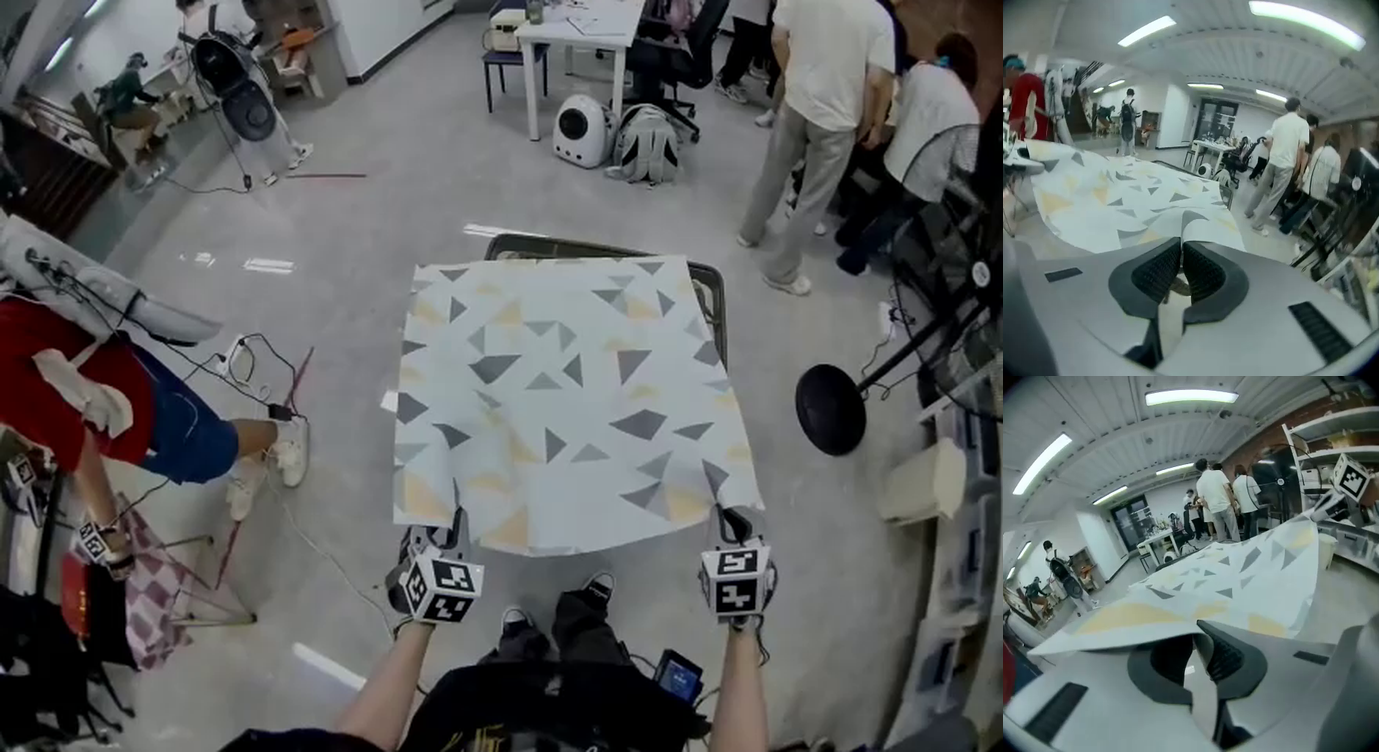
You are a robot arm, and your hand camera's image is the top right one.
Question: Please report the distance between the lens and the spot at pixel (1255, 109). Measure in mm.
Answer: 3830 mm

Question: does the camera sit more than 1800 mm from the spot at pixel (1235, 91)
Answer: yes

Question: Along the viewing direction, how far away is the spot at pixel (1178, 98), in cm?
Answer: 345.5 cm

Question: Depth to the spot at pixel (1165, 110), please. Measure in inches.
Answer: 129.2 in

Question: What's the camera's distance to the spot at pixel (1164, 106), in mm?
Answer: 3154 mm

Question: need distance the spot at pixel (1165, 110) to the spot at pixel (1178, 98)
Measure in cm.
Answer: 83.9 cm

